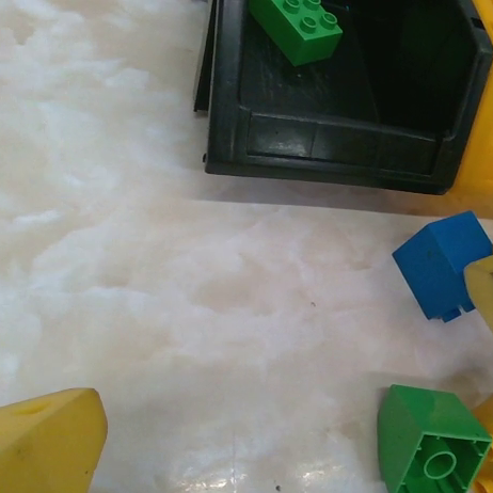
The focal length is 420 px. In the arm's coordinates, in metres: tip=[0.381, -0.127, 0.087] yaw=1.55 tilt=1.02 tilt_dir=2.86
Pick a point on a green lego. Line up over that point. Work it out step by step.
Green lego: at (434, 445)
Going straight down, the gripper lands at: (235, 443)
Offset right in the picture ≈ 0.070 m
Offset up in the picture ≈ -0.001 m
Picture right, in the arm's axes = (cos(yaw), sin(yaw)) = (cos(1.55), sin(1.55)) = (0.021, 1.000)
Picture up, in the arm's axes = (-sin(yaw), cos(yaw)) = (-1.000, 0.021)
Move = offset right · picture right + offset up · picture up = 0.070 · (0.021, 1.000) + (-0.001) · (-1.000, 0.021) = (0.002, 0.070) m
New position = tip + move = (0.381, -0.127) + (0.002, 0.070) = (0.383, -0.057) m
Distance to move = √(0.002² + 0.070²) = 0.070 m
Already lined up (within 0.02 m)? 0.070 ≥ 0.02, so no
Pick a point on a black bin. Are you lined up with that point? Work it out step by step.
Black bin: at (379, 114)
Going straight down, the gripper lands at: (235, 443)
Offset right in the picture ≈ 0.068 m
Offset up in the picture ≈ 0.184 m
Picture right, in the arm's axes = (cos(yaw), sin(yaw)) = (cos(1.55), sin(1.55)) = (0.021, 1.000)
Picture up, in the arm's axes = (-sin(yaw), cos(yaw)) = (-1.000, 0.021)
Move = offset right · picture right + offset up · picture up = 0.068 · (0.021, 1.000) + 0.184 · (-1.000, 0.021) = (-0.183, 0.072) m
New position = tip + move = (0.381, -0.127) + (-0.183, 0.072) = (0.198, -0.055) m
Distance to move = √((-0.183)² + 0.072²) = 0.197 m
Lined up (within 0.02 m)? 0.197 ≥ 0.02, so no
